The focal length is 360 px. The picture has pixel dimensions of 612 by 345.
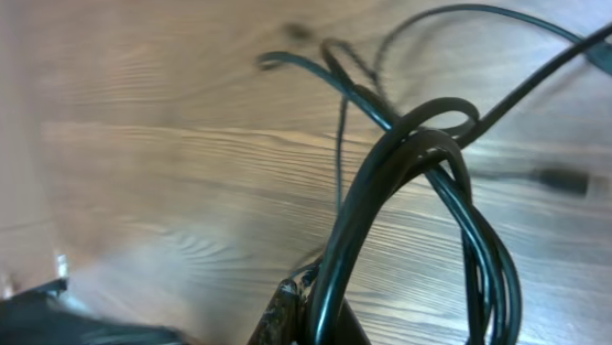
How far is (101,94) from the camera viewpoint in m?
0.630

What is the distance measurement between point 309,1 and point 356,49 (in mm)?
72

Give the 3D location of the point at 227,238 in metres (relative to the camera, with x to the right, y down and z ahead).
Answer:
(-0.108, 0.091, 0.499)

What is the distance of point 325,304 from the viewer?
7.0cm

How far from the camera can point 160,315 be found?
657 mm

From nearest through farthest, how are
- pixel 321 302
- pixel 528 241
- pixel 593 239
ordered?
pixel 321 302
pixel 593 239
pixel 528 241

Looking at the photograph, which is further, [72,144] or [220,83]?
[72,144]

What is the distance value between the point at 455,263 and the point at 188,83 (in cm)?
39.3

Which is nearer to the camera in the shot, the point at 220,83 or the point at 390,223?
the point at 390,223

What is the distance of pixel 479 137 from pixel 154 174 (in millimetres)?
483

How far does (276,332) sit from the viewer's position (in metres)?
0.066

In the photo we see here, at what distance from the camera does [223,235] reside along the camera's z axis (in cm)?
50.1

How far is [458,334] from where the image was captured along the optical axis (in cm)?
32.5

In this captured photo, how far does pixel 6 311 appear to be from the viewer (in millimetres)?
164

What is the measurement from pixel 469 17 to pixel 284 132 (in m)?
0.215

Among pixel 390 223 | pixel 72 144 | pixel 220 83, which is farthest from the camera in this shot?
pixel 72 144

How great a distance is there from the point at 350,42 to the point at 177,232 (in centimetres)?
40.2

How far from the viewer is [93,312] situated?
33.31 inches

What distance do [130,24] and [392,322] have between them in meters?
0.545

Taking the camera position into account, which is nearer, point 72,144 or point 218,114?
point 218,114

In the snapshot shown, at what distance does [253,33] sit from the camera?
402 mm

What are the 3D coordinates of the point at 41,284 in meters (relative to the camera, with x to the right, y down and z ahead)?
(-0.632, 0.268, 0.875)

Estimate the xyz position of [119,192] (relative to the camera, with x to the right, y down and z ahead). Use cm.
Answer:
(-33.8, 3.6, 65.9)
